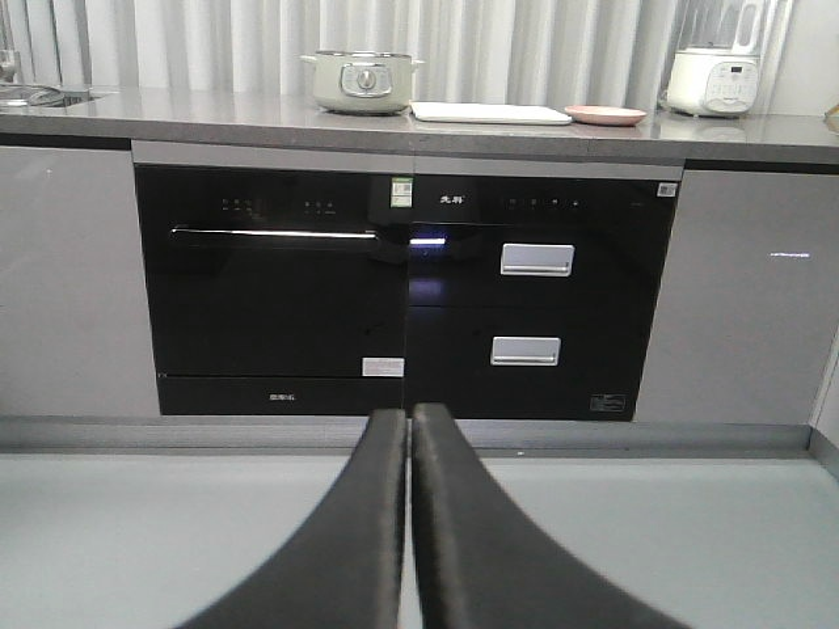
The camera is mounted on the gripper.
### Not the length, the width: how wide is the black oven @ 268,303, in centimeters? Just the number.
56.7

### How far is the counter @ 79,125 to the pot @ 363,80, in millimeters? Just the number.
635

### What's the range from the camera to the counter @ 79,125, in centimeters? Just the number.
130.9

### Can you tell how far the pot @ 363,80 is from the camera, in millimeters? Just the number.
1574

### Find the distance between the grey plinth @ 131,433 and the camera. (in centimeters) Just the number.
159.1

